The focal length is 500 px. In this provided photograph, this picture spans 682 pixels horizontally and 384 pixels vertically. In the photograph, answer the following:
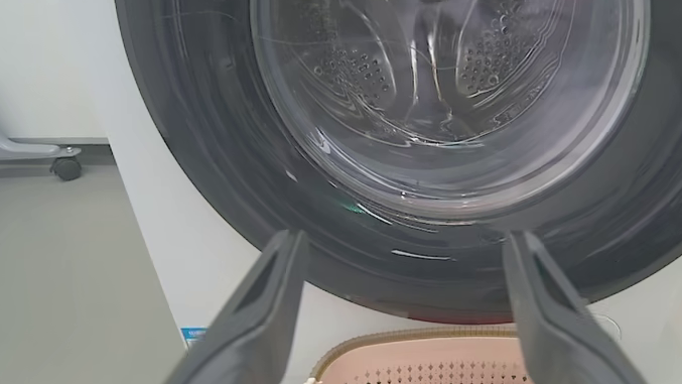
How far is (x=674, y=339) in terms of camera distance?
0.650m

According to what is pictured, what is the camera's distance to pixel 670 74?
1.082ft

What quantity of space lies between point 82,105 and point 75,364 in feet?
2.002

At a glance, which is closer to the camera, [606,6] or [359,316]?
[606,6]

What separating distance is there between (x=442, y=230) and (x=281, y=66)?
0.199 metres

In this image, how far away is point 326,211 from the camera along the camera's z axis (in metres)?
0.448

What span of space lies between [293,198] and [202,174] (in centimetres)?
7.8

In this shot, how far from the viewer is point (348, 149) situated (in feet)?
1.509

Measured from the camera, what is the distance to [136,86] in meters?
0.431

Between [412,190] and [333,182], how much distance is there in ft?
0.242

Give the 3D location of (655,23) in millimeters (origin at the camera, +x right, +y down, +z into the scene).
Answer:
(229, -123, 323)

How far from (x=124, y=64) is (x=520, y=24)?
12.88 inches

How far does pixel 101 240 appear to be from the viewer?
96.6 centimetres

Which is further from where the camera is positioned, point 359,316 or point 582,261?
point 359,316

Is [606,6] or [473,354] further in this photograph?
[473,354]

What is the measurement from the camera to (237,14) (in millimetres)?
391

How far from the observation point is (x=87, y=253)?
93.9 cm

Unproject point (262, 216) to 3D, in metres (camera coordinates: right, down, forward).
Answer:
(-0.067, 0.022, 0.451)

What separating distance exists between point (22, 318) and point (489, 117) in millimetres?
760

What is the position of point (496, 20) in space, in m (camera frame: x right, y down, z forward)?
(0.130, -0.143, 0.391)

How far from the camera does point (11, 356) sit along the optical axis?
0.753 meters
